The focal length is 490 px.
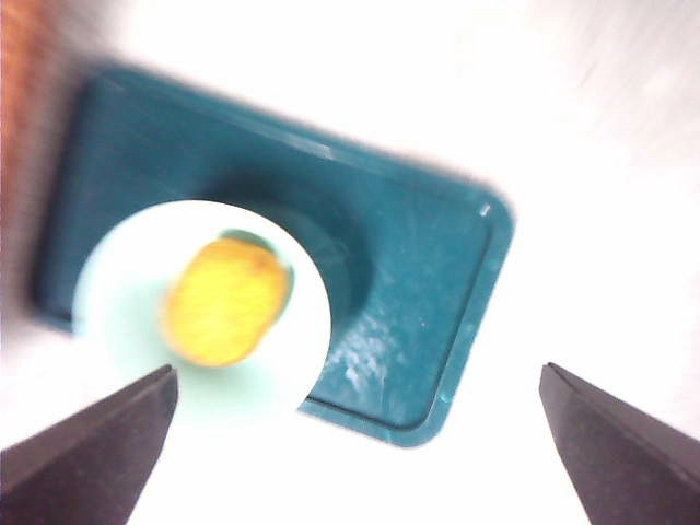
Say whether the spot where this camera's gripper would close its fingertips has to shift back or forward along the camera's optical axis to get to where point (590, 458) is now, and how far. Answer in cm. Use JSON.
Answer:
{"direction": "back", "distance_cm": 2.3}

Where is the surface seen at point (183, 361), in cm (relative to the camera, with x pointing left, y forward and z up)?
(10.2, 28.7, -5.8)

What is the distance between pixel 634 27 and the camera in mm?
282

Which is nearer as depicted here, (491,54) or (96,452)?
(96,452)

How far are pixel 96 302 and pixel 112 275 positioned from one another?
15 millimetres

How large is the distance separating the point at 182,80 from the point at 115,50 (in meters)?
0.043

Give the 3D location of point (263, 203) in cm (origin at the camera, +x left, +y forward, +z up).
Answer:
(5.8, 29.6, 3.4)

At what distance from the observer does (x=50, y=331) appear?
311 mm

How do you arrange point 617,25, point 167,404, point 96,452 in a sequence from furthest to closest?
1. point 617,25
2. point 167,404
3. point 96,452

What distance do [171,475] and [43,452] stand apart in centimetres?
26.7

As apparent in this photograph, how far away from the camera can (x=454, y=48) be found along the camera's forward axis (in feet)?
0.941

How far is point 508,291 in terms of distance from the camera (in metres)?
0.300

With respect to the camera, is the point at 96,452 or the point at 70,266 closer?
the point at 96,452

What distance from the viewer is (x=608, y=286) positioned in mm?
298

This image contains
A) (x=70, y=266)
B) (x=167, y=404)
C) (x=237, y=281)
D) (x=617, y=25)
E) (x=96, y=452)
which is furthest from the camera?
(x=70, y=266)

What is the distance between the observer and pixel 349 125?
29.2cm

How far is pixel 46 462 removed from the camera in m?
0.079

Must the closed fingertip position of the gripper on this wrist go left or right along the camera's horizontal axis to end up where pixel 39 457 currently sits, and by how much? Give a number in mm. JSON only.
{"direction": "left", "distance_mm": 53}

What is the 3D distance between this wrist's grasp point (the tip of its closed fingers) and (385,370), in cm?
18.4

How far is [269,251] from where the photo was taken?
264 millimetres

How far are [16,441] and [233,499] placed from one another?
0.477ft

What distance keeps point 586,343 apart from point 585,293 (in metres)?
0.031

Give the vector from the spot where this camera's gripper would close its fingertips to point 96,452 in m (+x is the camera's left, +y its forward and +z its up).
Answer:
(0.049, -0.032, -0.005)

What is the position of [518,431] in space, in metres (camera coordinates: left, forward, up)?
(-0.099, 0.307, -0.106)

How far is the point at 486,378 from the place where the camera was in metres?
0.305

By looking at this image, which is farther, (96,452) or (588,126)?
(588,126)

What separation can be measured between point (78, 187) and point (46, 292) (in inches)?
2.69
